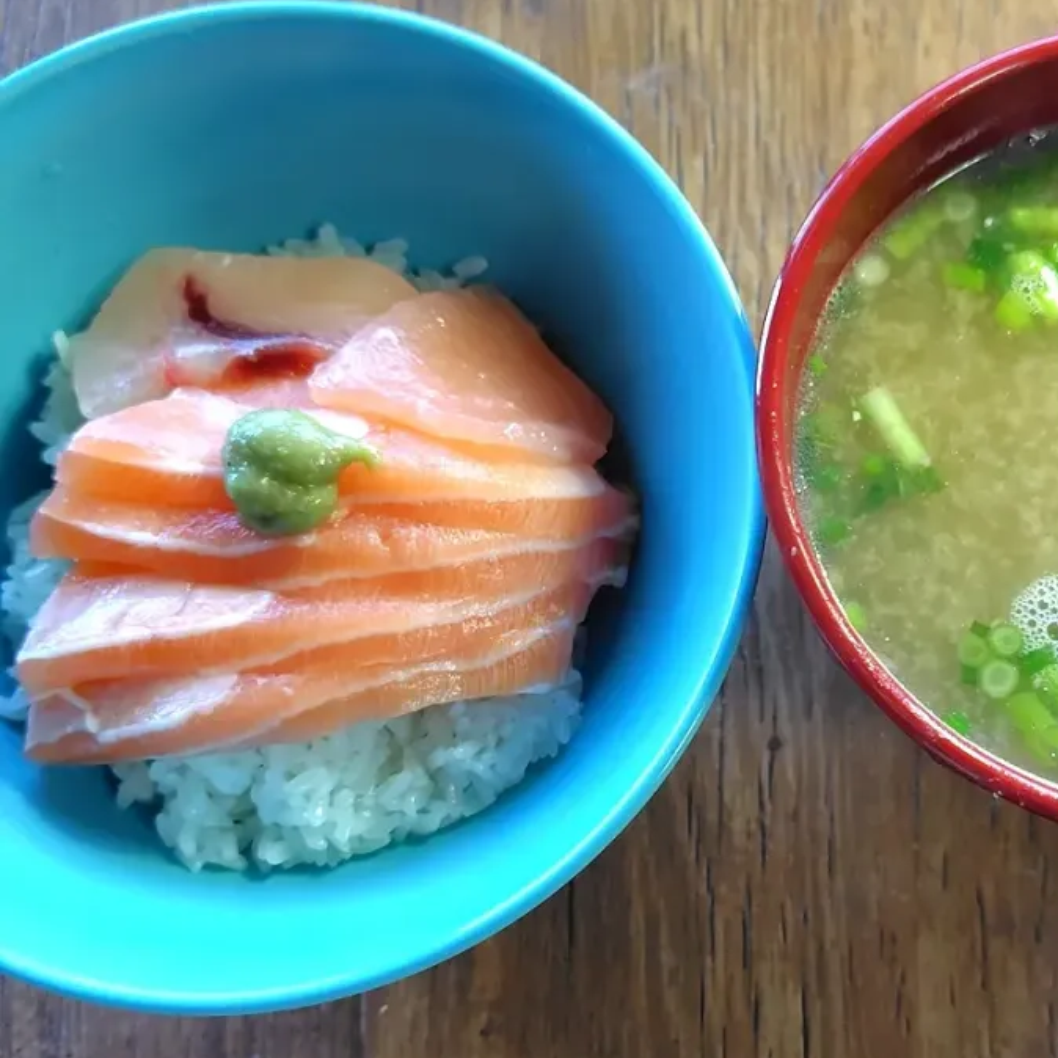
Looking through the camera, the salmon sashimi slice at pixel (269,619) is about two hundred ninety-four millimetres away.
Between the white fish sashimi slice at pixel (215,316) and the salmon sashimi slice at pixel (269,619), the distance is forty-nine millimetres.
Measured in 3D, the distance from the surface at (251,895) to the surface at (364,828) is seventeen millimetres.
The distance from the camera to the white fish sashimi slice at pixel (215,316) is three hundred fifteen millimetres.
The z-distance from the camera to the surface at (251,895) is three hundred millimetres.
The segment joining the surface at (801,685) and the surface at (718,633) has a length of forty millimetres.
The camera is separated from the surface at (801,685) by three hundred seventeen millimetres.
